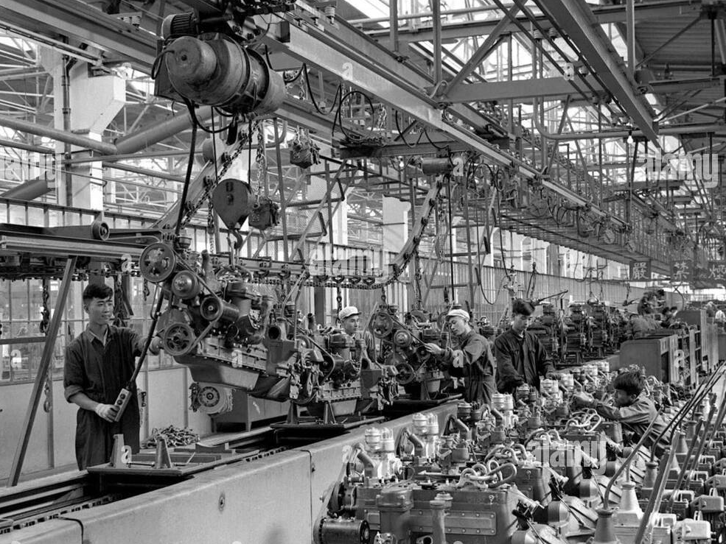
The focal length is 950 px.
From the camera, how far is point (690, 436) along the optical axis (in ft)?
24.2

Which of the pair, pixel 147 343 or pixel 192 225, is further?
pixel 192 225

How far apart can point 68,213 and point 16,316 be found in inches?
81.8

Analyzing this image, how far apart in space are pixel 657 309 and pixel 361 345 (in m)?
11.2

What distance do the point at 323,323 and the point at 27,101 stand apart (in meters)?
10.3

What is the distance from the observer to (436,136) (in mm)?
8218

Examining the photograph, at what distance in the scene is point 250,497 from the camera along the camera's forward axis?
14.5 ft

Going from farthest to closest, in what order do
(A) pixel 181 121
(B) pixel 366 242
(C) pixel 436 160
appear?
1. (B) pixel 366 242
2. (A) pixel 181 121
3. (C) pixel 436 160

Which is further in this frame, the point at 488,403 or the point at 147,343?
the point at 488,403

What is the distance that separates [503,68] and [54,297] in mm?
7524

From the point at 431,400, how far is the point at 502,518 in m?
3.98

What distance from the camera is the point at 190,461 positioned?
4.69m

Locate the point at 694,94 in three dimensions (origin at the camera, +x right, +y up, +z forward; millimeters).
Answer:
(3926, 2101, 11335)

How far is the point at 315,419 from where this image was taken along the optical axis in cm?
659

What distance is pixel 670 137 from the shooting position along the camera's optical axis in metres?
19.9

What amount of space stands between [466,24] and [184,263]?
5162mm

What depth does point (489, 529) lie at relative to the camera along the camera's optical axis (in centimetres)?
361

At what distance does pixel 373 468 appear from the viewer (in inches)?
163

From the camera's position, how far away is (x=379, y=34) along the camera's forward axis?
9.23 m

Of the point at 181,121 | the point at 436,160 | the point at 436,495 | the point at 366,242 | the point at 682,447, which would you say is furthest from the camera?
the point at 366,242

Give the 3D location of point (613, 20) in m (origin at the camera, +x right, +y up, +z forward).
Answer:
(2.05, 2.07, 7.86)

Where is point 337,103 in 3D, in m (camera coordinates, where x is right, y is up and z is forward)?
(-0.18, 1.20, 6.78)

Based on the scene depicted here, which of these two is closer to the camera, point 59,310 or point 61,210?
point 59,310
